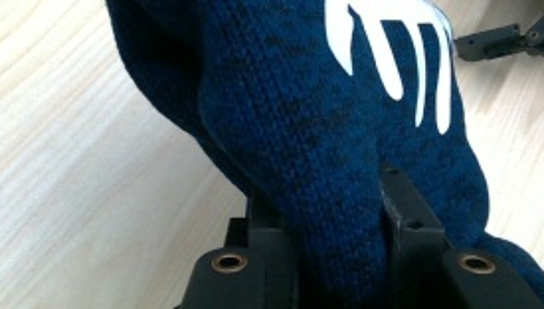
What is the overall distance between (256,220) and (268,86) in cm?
2.6

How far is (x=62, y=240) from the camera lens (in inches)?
8.67

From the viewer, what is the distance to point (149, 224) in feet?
0.756

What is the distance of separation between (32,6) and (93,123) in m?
0.080

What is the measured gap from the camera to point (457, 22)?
316mm

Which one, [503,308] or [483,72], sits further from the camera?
[483,72]

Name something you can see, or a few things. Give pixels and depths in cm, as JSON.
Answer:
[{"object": "knit", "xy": [335, 117], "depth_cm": 8.2}]

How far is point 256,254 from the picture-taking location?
0.075 m

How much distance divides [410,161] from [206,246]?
0.138 meters

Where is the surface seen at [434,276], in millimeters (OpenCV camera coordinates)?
(29, 22, 74)

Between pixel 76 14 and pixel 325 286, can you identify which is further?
pixel 76 14

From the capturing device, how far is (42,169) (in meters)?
0.228

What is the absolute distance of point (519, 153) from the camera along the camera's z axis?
0.290 m

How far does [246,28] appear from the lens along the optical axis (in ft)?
0.263

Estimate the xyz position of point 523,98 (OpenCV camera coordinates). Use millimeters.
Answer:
(182, -41, 304)

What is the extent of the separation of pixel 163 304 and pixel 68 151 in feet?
0.315

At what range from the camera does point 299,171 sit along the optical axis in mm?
78

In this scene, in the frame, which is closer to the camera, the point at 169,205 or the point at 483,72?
the point at 169,205
